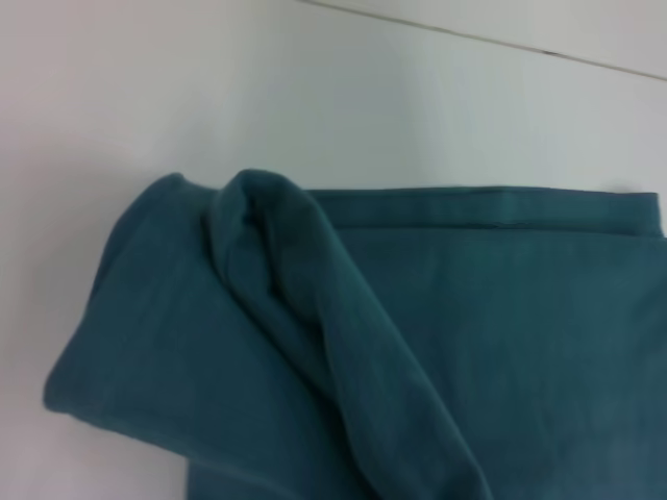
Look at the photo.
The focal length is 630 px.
closest to lens, point [307, 104] or point [541, 83]	point [307, 104]
depth separation point [377, 203] to point [609, 36]	17 cm
distance from camera to point [304, 171]	34 cm
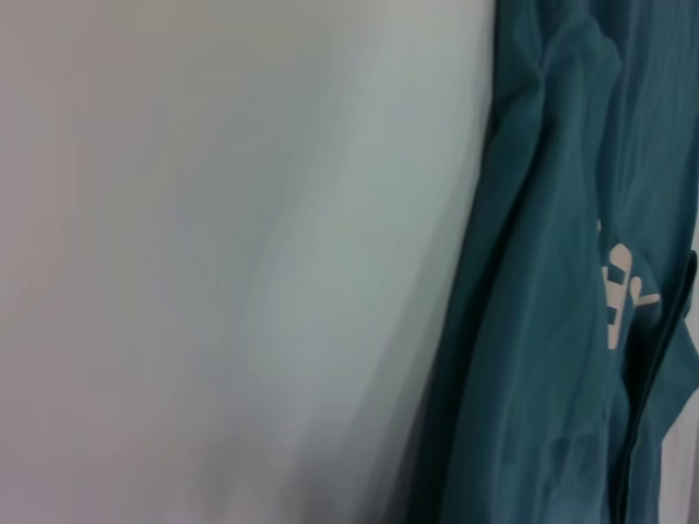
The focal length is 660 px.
closest to lens, point [568, 401] or point [303, 443]	point [303, 443]
distance from camera to point [213, 115]	13 cm
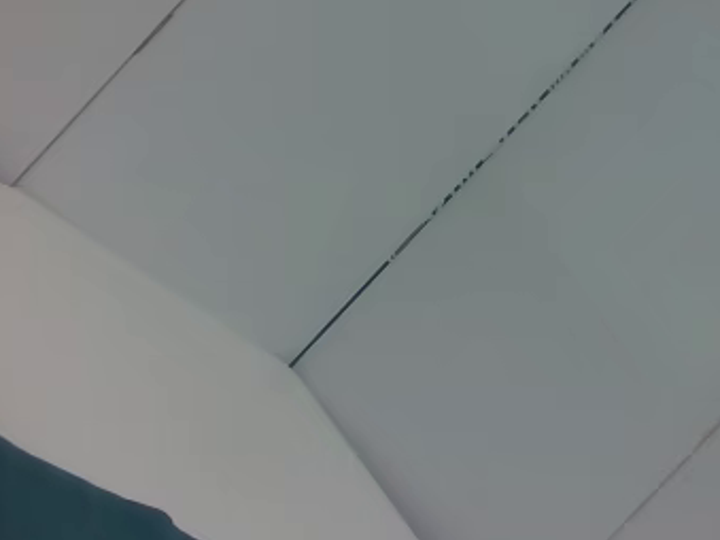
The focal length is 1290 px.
closest to lens, point [287, 526] or point [289, 169]	point [287, 526]
distance from camera to point [693, 326]	110 cm
